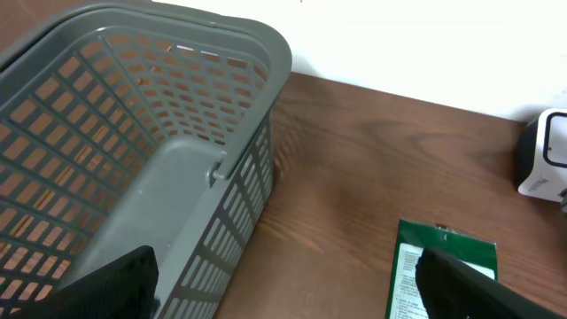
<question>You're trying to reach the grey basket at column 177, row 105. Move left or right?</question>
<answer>left</answer>
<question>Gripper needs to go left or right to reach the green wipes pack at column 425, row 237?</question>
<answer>right</answer>
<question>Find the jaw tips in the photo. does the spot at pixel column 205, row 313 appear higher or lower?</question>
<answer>lower</answer>
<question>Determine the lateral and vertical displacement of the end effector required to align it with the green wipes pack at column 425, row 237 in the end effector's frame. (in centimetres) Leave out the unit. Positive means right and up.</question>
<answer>(21.7, -23.0)</answer>
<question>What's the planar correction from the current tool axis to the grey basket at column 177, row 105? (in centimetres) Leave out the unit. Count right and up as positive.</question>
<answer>(-17.6, -5.4)</answer>
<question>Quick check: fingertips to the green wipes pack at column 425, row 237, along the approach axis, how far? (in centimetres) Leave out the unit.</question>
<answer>27.6</answer>
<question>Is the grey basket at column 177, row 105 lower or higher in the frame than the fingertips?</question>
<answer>higher</answer>
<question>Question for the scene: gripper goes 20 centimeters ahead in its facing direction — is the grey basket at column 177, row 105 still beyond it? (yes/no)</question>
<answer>yes</answer>
